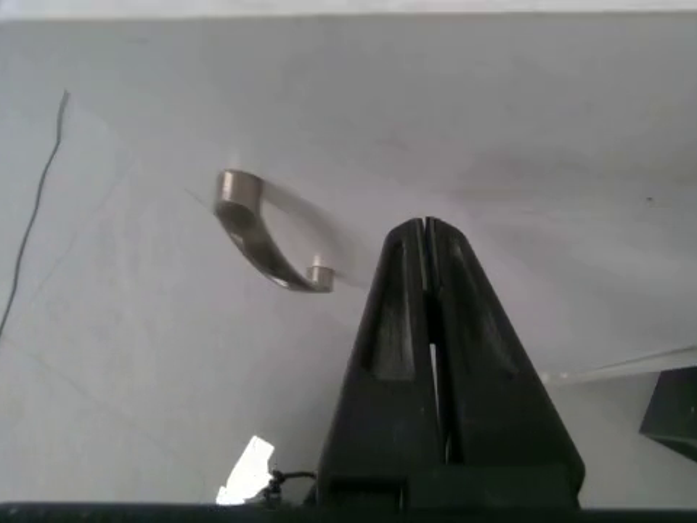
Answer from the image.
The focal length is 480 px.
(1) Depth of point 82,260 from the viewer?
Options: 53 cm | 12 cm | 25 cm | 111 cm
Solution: 111 cm
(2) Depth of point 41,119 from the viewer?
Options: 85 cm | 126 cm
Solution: 126 cm
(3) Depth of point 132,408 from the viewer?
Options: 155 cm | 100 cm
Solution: 100 cm
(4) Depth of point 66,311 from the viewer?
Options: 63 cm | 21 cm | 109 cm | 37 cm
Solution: 109 cm
